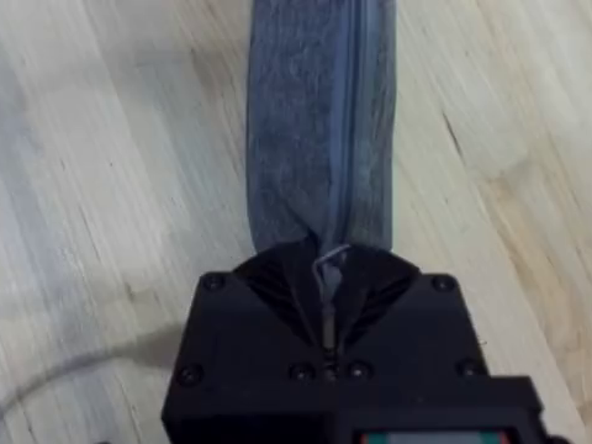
Question: Give the depth of the bag seen at <320, 111> relative to the camera. Report lengths in mm.
Answer: 201 millimetres

Question: Which one is farther, camera-wise: the spot at pixel <49, 354> or the spot at pixel <329, 220>?
Answer: The spot at pixel <49, 354>

Question: Compute the depth of the spot at pixel <72, 181> in camera coordinates. Report lengths in mm.
Answer: 248 millimetres

Question: Give me the depth of the spot at pixel <524, 26>. Report lengths in mm.
Answer: 299 millimetres

Question: Camera distance of the spot at pixel <490, 283>? Report lengths in mm.
Answer: 267 millimetres

Question: please estimate depth for the spot at pixel <147, 99>
Report lengths in mm.
Answer: 260 millimetres

